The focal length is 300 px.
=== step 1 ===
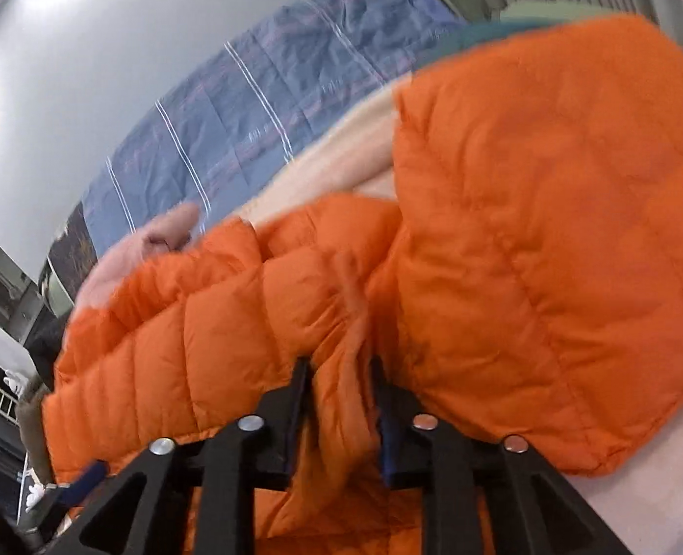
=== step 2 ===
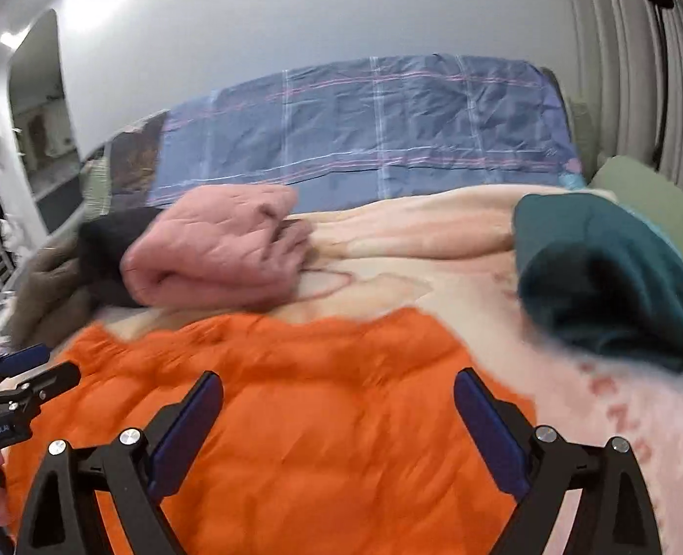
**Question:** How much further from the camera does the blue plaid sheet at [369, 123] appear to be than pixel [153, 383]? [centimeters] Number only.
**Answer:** 64.8

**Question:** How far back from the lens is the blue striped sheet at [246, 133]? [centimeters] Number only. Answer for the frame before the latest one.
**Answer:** 79.0

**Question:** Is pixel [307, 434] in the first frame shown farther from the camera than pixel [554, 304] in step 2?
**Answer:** no

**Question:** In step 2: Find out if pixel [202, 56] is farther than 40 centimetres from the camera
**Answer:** yes

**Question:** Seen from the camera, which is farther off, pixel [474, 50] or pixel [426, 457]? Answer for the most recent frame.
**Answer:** pixel [474, 50]

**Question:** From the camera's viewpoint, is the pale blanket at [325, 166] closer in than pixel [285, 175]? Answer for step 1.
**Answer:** yes

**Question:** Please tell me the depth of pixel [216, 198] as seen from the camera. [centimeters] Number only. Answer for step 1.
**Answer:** 81.9

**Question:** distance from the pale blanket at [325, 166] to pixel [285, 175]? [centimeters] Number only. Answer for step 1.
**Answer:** 12.2

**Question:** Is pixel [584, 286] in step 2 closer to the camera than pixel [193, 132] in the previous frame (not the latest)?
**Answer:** yes

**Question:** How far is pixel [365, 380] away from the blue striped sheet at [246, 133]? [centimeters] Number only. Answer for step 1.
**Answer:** 88.3

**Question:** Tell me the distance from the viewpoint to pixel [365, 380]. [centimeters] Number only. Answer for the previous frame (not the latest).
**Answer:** 9.6

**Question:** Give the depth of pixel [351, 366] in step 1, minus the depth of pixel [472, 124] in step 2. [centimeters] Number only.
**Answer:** -68.3

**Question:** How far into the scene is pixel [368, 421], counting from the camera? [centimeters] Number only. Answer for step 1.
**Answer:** 8.3

